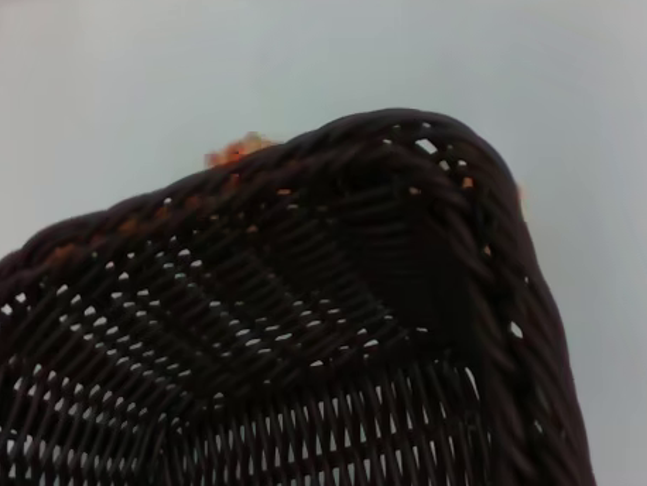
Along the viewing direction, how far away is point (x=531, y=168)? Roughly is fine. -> About 41 cm.
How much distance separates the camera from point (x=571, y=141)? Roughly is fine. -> About 41 cm.
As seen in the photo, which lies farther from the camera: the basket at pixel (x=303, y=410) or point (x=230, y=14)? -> Point (x=230, y=14).
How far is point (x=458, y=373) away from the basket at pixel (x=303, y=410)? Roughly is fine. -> About 7 cm.
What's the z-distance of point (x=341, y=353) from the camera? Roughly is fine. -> About 37 cm.
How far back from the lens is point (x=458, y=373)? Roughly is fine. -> About 36 cm.
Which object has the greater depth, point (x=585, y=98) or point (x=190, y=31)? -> Point (x=190, y=31).
